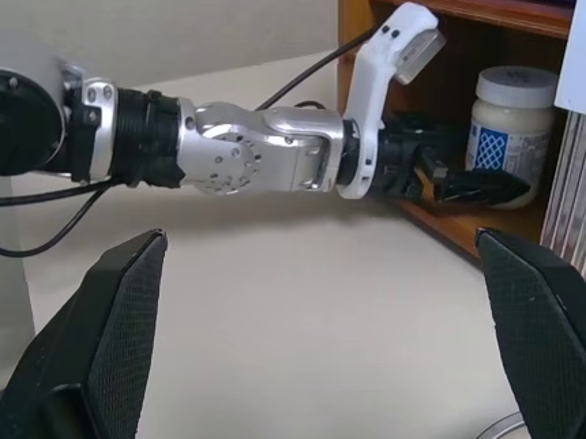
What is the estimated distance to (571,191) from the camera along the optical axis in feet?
0.861

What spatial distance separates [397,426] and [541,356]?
7.01 inches

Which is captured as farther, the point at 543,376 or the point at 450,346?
the point at 450,346

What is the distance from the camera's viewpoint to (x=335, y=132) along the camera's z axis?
33.5 centimetres

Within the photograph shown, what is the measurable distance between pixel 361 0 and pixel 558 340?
0.334 metres

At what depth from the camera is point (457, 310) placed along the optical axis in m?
0.308

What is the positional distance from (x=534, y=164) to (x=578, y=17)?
0.133 metres

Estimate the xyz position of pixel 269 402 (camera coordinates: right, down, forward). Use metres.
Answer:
(-0.012, 0.088, 0.258)

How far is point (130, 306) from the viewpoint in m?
0.085

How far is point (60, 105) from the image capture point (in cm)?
27.0

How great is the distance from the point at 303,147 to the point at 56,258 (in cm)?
18.4

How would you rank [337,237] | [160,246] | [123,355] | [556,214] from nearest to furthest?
[123,355] < [160,246] < [556,214] < [337,237]

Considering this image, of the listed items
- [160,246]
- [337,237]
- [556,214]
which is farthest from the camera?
[337,237]

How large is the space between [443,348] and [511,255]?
20.2 cm

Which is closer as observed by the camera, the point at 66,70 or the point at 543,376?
the point at 543,376

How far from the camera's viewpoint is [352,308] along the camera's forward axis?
31.3 centimetres

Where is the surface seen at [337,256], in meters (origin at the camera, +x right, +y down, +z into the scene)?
(0.029, 0.025, 0.355)

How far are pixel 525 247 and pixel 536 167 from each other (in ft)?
0.892

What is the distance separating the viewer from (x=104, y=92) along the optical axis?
0.953 ft

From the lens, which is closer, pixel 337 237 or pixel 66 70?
pixel 66 70

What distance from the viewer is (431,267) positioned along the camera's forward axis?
0.341 meters

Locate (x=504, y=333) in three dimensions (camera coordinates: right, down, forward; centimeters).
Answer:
(3.8, 2.0, 9.6)

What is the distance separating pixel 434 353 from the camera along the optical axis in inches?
10.99
